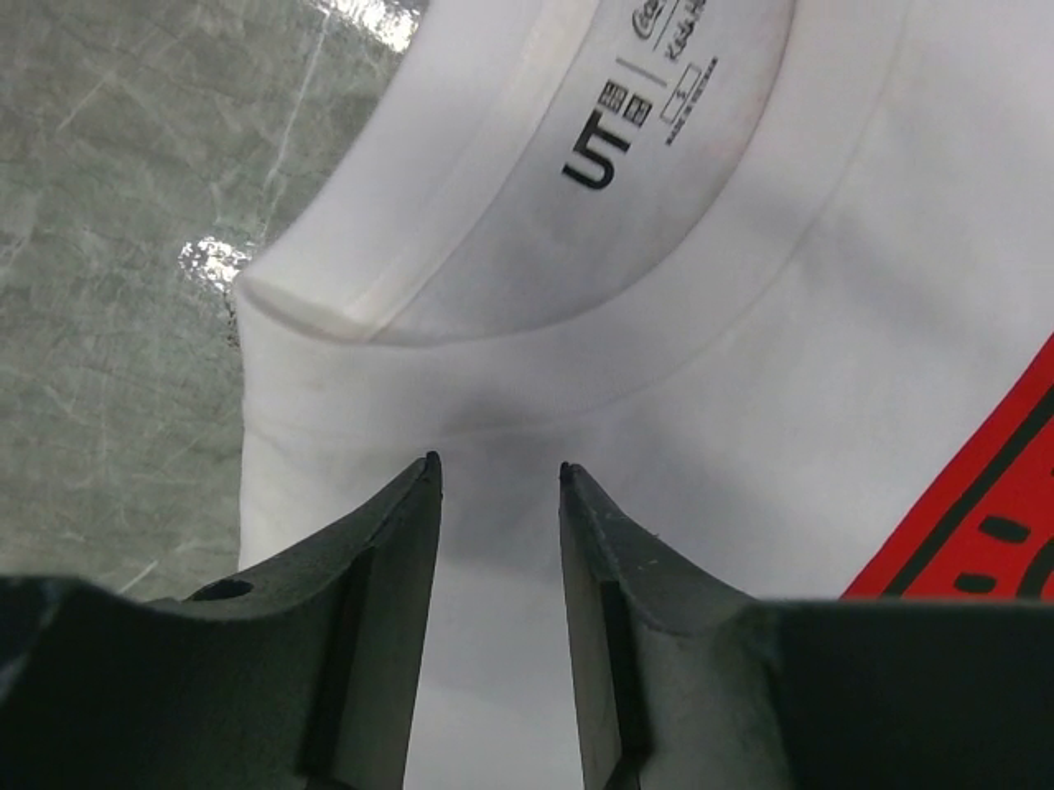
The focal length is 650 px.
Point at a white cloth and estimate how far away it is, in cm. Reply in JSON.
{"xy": [766, 387], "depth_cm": 16.0}
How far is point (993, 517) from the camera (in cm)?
17.7
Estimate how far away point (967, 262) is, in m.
0.151
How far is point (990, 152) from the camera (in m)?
0.142
